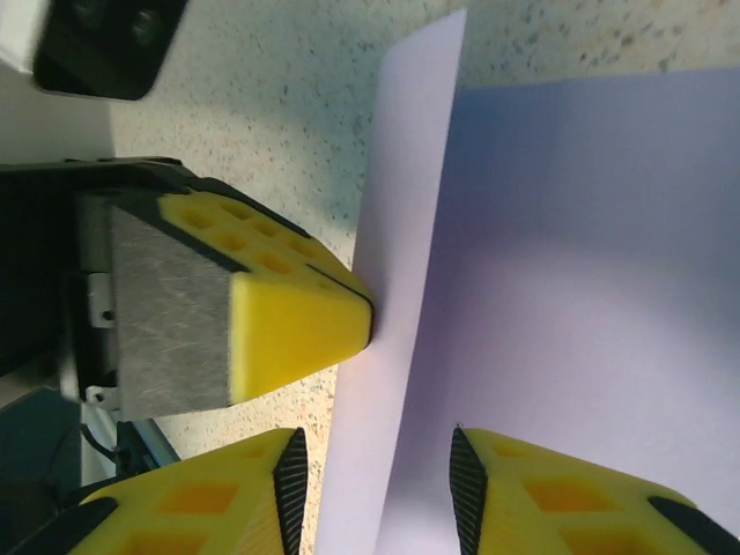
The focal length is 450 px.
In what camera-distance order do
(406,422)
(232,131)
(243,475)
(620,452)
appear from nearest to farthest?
(243,475)
(620,452)
(406,422)
(232,131)

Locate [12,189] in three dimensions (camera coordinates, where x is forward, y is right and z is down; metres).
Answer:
(0.099, -0.080, -0.021)

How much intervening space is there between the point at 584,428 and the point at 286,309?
98 mm

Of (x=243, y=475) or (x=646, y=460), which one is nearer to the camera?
(x=243, y=475)

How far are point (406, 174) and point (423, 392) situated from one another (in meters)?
0.096

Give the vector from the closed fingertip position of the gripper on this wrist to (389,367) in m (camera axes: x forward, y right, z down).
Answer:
(0.033, 0.003, -0.011)

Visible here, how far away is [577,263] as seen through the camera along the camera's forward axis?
5.33 inches

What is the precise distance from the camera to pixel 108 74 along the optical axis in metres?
0.118

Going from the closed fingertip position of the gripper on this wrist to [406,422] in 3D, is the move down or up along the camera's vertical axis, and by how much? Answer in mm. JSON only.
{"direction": "down", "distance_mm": 25}

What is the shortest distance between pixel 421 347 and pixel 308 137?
121mm

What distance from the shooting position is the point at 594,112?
0.129m

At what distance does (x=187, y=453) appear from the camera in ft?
1.224

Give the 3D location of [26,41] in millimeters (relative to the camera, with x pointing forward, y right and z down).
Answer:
(99, -76, -53)

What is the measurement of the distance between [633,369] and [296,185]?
0.578 feet

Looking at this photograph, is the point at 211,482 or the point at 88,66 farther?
the point at 88,66

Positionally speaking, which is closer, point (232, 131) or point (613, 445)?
point (613, 445)

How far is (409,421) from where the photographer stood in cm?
18.9

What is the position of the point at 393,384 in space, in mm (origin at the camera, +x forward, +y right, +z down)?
(124, 6, 28)

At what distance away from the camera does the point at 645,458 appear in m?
0.125

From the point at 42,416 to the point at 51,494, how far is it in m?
0.320

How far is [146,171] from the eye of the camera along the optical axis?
129 millimetres

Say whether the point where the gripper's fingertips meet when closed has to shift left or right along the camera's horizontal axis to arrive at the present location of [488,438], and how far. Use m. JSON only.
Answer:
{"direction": "right", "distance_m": 0.020}

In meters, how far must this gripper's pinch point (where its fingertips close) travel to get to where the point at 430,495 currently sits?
0.106

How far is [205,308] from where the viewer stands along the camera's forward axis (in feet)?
0.341

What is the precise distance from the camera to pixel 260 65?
0.257 m

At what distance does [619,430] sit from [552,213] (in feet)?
0.220

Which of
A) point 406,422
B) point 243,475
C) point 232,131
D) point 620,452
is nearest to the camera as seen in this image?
point 243,475
